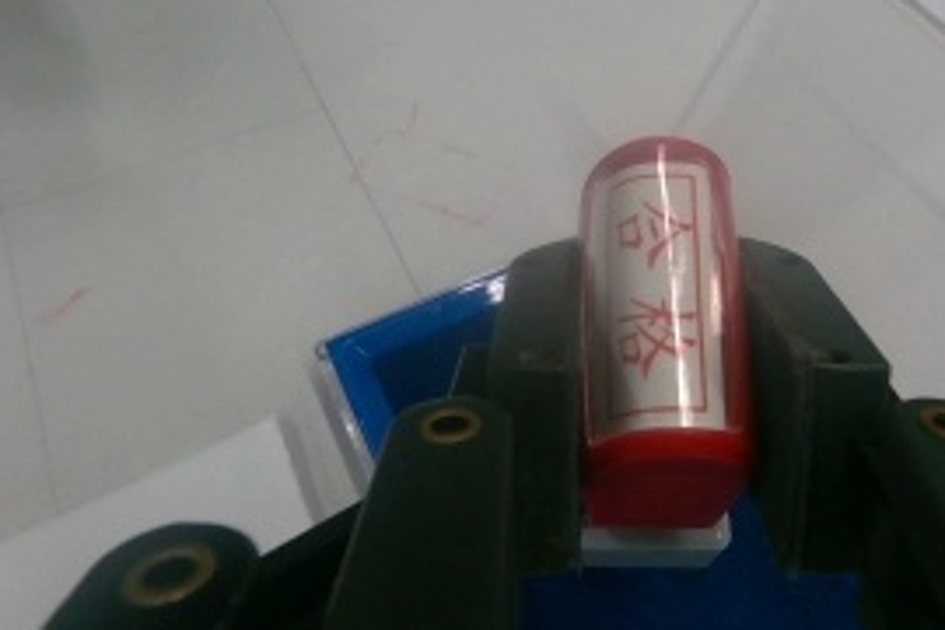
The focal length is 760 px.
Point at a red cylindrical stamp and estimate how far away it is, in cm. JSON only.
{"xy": [659, 330], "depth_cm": 8.9}
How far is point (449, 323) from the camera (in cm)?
18.0
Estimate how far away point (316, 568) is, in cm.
6.6
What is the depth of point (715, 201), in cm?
10.1
